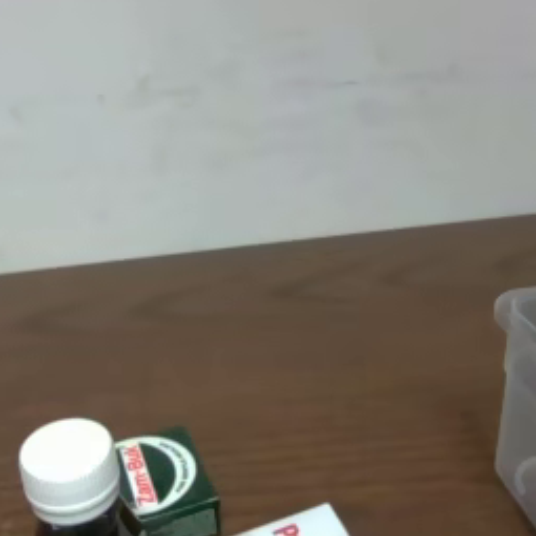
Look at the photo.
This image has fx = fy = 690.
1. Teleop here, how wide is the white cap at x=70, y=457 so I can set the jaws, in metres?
0.027 metres
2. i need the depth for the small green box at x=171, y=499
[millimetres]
312 millimetres
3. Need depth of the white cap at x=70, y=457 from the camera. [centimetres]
20.7 centimetres
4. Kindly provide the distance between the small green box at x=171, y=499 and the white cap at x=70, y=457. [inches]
4.4 inches
